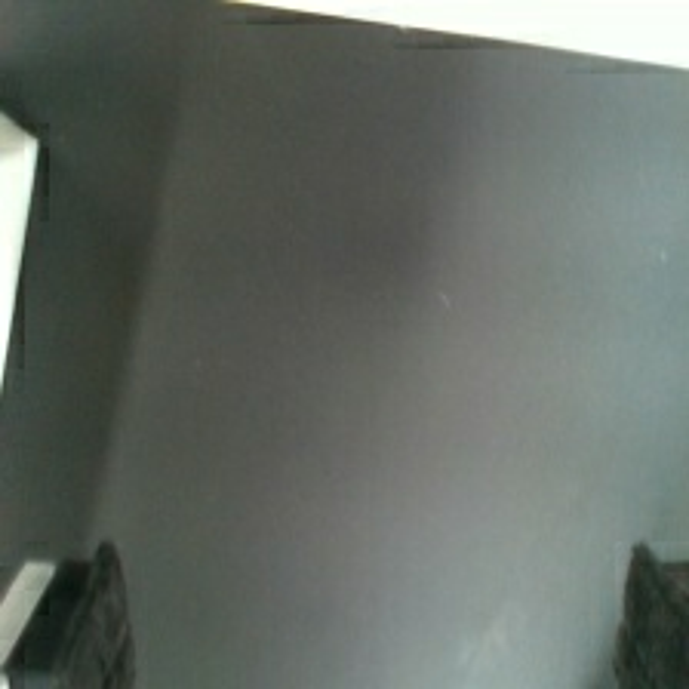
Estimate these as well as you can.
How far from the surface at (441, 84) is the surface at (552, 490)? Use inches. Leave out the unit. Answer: 3.0
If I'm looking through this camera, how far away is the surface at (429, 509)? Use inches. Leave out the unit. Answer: 5.9
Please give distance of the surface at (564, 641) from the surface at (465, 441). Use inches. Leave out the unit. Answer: 2.1
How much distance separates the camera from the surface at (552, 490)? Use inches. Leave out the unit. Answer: 5.9
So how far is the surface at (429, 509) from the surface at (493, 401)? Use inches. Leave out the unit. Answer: 1.1
